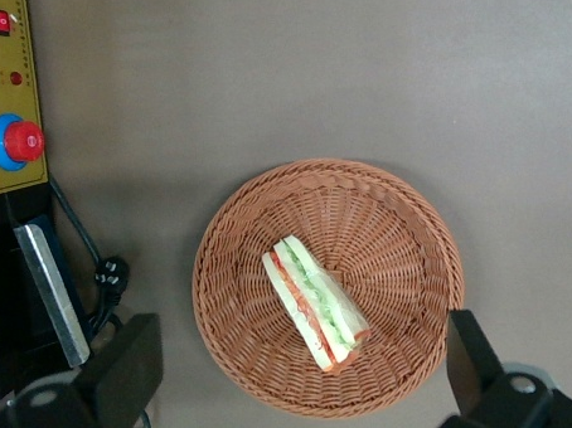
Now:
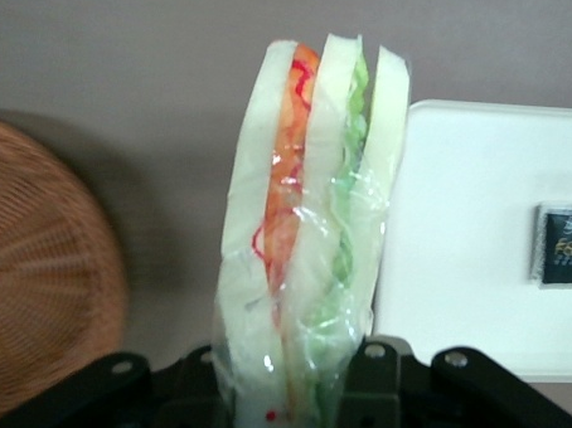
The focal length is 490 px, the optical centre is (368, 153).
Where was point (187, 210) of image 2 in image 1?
[486, 226]
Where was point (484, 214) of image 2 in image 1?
out of view
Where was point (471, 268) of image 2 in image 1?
out of view
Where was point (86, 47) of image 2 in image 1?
[415, 109]
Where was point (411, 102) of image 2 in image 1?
out of view
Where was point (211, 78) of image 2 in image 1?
[504, 126]
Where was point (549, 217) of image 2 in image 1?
out of view
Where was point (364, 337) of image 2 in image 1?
on the gripper
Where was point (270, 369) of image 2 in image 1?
out of view
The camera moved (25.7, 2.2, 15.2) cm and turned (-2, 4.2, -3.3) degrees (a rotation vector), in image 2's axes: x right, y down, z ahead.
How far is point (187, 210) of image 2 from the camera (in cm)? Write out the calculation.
Match in image 1: (486, 226)
Lens distortion: small
With the camera's turn undone = (486, 226) rotated by (2, -4.2, 3.3) degrees = (444, 213)
Parallax in x = 444 - 187 = 257 px
Pixels from centre = 444 - 368 = 76 px
Depth = (focal length * move right - pixels from centre * move ahead) / parallax = (490 * 25.7 - 76 * 15.2) / 257 = (12593 - 1155.2) / 257 = 11437.8 / 257 = 44.5 cm
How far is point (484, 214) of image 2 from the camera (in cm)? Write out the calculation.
Match in image 1: out of view, so can't triangulate
Depth by eye ≈ 46.4 cm
